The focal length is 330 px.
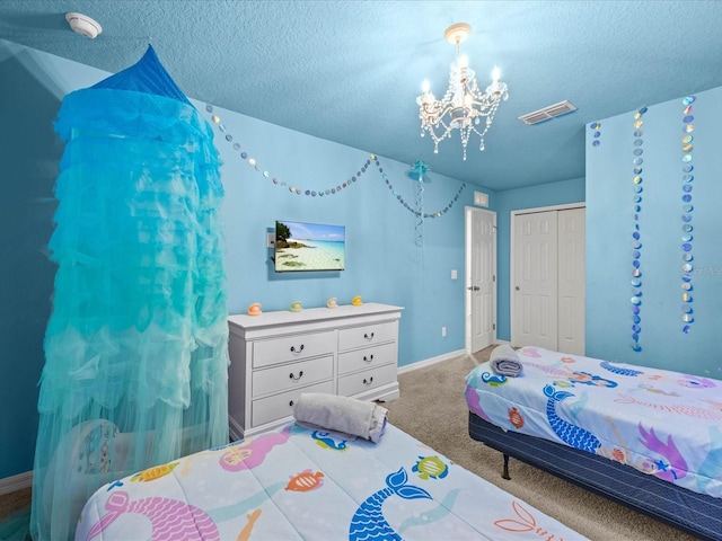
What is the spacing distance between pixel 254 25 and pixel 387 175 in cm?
224

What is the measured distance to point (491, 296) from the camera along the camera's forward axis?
516cm

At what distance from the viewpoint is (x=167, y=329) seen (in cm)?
151

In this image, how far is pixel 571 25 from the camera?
5.50ft

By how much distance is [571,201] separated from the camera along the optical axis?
4.50 m

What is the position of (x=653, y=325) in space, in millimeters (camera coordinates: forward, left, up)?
(2529, -2266, -424)

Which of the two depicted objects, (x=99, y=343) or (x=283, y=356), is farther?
(x=283, y=356)

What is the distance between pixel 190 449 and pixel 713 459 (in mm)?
2340

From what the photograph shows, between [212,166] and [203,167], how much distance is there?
5cm

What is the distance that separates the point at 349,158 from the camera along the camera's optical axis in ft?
11.2

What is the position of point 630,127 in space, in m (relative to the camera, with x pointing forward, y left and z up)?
(2.63, -2.16, 1.15)

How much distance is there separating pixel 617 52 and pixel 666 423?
78.6 inches

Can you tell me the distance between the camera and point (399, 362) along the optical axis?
382 centimetres

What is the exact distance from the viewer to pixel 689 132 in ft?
7.82

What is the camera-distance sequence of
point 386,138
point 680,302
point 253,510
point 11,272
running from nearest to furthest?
point 253,510, point 11,272, point 680,302, point 386,138

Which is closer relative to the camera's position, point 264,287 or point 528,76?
point 528,76

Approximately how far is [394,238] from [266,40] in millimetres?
2396

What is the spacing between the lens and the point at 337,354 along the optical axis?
2748mm

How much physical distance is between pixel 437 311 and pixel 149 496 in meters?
3.71

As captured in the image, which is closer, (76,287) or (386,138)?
(76,287)

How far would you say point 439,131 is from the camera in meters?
3.04

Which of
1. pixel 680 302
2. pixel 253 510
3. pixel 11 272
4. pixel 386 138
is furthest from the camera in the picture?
pixel 386 138

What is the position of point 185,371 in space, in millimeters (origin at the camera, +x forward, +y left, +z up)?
(1549, 832, -479)
